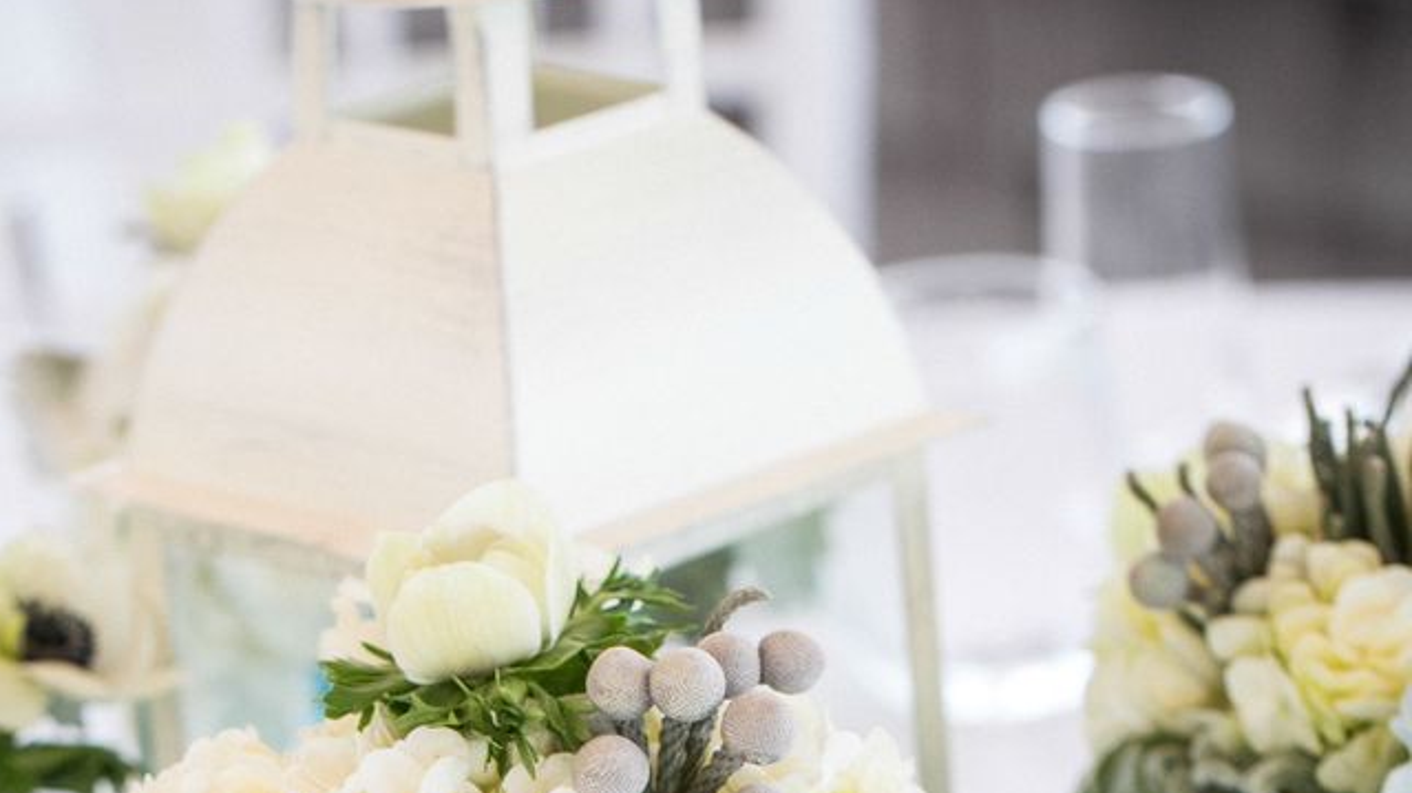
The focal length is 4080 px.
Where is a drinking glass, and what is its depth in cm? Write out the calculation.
Pixel: (1006, 478)
Edge pixels: (1006, 255), (1006, 719)
Apparent size = 719 − 255 = 464 px
True size ≈ 13.9 cm
Distance = focal length × true size / apparent size = 4080 × 13.9 / 464 = 122.2 cm
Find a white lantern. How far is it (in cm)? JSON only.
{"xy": [553, 378], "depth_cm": 89.6}
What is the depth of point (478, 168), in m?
0.908
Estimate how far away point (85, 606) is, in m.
0.970
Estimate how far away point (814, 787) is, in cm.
79.3
